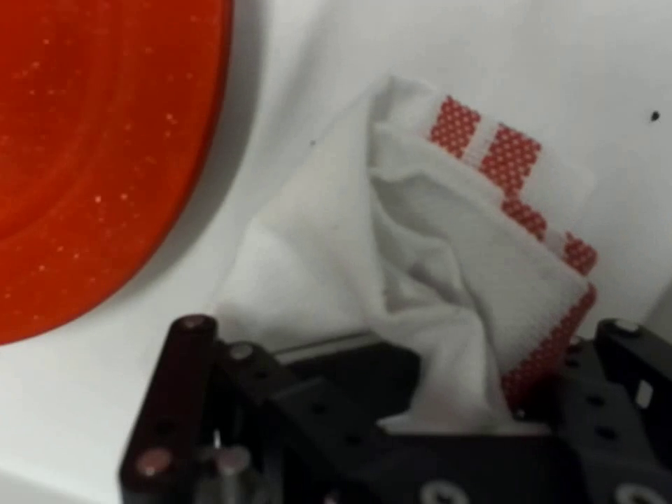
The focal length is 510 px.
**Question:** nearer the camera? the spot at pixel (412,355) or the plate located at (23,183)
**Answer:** spot at pixel (412,355)

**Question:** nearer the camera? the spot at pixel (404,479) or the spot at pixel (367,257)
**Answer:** spot at pixel (404,479)

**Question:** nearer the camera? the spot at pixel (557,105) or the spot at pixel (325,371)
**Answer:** spot at pixel (325,371)

